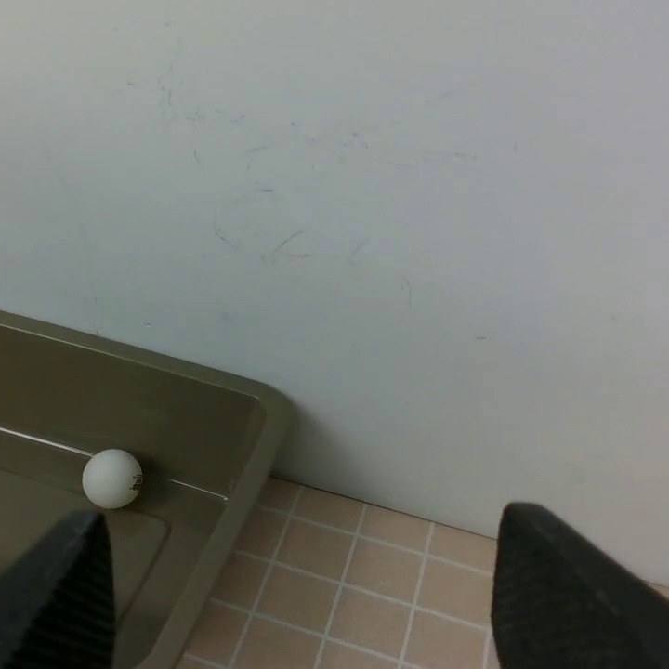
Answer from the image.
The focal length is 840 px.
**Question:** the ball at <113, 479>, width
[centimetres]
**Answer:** 4.0 cm

